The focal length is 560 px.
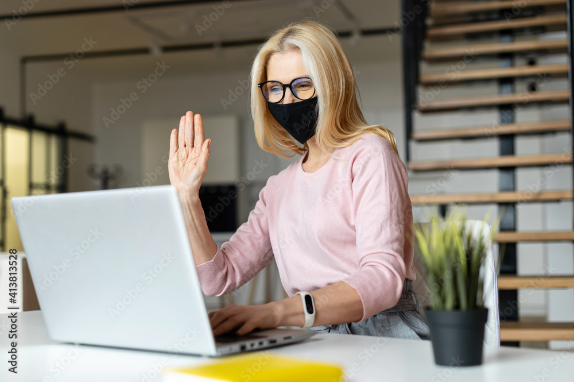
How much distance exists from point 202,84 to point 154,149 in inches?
47.1

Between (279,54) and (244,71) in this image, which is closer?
(279,54)

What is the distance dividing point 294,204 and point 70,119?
24.7ft

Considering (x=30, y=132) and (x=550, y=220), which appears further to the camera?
(x=30, y=132)

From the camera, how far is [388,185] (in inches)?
51.3

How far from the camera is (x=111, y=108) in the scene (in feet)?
28.0

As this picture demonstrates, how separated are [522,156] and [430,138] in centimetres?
64

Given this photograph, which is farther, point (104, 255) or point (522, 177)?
point (522, 177)

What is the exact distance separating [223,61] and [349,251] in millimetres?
6547

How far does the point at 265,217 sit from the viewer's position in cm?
165

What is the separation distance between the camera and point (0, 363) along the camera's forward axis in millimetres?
921

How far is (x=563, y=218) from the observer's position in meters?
4.26

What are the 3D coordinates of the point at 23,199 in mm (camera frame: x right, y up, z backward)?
(-453, -15, -965)

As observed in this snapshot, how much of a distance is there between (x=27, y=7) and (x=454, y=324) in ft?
19.8

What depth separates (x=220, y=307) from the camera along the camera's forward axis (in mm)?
5137

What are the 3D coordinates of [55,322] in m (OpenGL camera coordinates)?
(-0.43, -0.24, -1.03)

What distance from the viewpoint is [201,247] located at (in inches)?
57.6

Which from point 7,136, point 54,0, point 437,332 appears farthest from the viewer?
point 7,136

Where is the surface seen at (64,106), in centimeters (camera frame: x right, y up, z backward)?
(-322, 122, -809)

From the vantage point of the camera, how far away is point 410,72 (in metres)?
3.86

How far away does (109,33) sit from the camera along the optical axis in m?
6.36

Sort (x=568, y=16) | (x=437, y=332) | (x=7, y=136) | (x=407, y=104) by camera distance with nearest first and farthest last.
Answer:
1. (x=437, y=332)
2. (x=568, y=16)
3. (x=407, y=104)
4. (x=7, y=136)

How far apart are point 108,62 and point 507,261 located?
602cm
